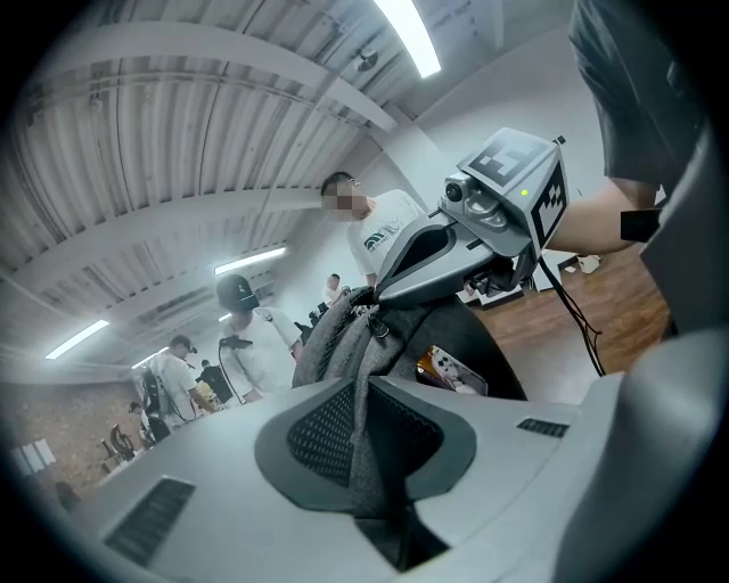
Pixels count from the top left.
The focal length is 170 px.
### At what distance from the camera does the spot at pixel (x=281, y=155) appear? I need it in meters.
1.661 meters.

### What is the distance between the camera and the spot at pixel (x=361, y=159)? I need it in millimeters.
2344 millimeters.

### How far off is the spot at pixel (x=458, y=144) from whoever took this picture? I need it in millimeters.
1644 millimeters.

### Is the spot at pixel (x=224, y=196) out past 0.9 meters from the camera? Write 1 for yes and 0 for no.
1

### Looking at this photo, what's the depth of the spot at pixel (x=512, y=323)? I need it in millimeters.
1563 millimeters.

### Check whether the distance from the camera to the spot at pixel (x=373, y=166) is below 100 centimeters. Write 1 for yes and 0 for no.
0

